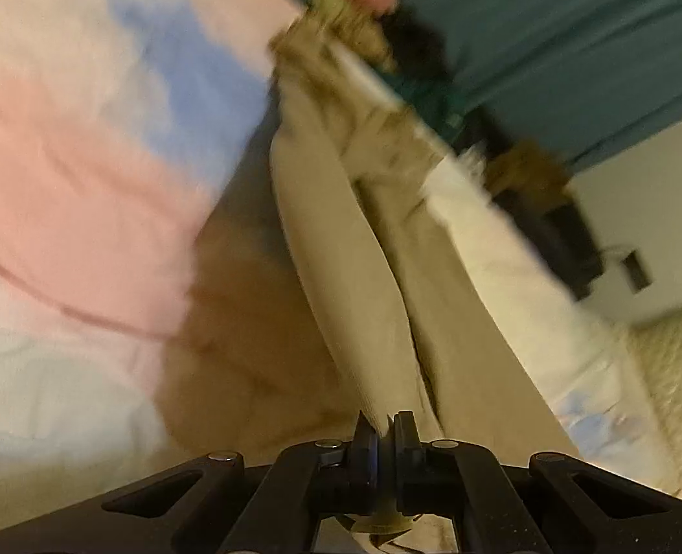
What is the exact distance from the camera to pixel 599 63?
65.96 inches

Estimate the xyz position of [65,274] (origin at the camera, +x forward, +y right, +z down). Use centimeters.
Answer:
(22.3, -14.4, -0.3)

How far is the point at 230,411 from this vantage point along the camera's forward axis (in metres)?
0.27

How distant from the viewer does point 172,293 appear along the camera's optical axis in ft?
0.90

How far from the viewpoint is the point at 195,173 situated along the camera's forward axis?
1.111 ft

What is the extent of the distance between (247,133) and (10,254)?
0.25 meters

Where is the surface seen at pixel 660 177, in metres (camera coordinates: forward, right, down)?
(1.768, 1.395, -0.466)

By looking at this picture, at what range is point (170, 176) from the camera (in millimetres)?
318

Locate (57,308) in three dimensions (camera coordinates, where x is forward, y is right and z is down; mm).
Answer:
(212, -143, 13)

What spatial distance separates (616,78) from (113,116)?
209.5 centimetres

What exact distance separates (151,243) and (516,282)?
0.73m

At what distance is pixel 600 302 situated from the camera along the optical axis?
1.74m

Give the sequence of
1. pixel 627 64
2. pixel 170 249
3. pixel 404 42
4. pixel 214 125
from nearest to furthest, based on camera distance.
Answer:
pixel 170 249, pixel 214 125, pixel 404 42, pixel 627 64

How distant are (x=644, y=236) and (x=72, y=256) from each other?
6.685 ft

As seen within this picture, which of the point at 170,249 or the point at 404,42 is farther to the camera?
the point at 404,42

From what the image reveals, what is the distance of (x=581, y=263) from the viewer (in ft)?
5.77

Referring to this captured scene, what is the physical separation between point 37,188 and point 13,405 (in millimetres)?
120

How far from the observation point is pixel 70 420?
190 millimetres

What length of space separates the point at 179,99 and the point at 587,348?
38.67 inches

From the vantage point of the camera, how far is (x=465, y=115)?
1.49 meters

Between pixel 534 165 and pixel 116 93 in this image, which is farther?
pixel 534 165

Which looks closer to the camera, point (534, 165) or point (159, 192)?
point (159, 192)

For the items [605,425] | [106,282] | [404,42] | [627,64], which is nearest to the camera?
[106,282]
